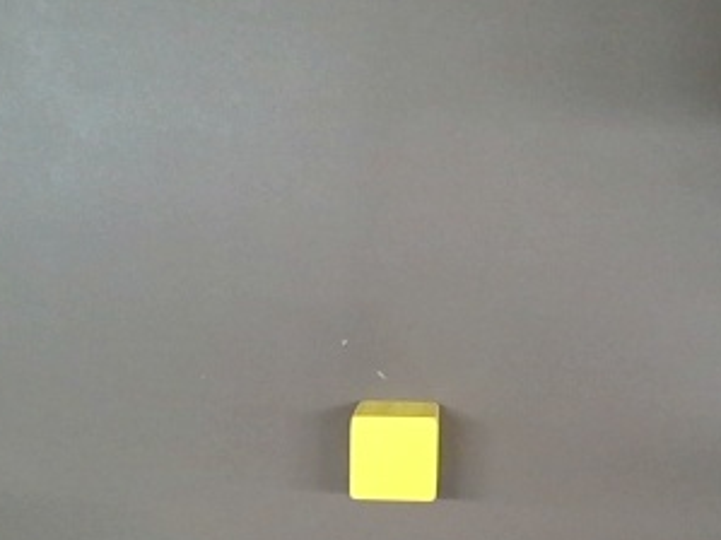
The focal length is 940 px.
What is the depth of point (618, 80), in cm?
54.4
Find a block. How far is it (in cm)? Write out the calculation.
Location: (391, 452)
Edge pixels: (348, 452), (440, 452)
Size in the image = 440 - 348 = 92 px
Physical size ≈ 5.2 cm
Depth = focal length · physical size / size in the image = 940 · 5.2 / 92 = 53.1 cm
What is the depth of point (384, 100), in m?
0.549
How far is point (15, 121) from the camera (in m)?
0.557
